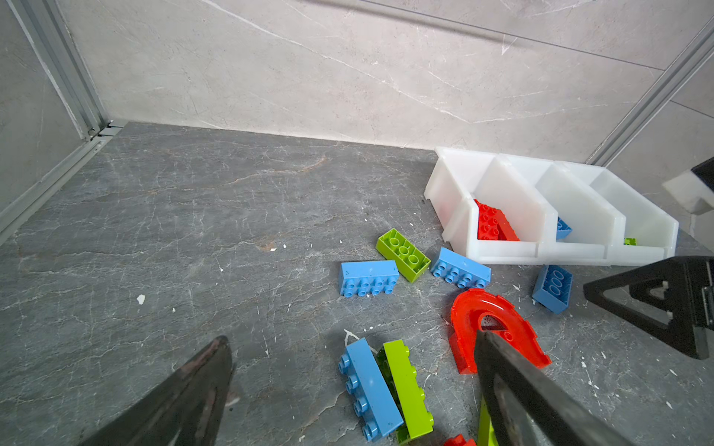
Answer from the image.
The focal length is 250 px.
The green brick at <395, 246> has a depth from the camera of 327 millimeters.
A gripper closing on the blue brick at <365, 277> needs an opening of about 34 millimeters.
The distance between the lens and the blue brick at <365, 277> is 270 millimeters.
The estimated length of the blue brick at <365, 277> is 66 millimeters.
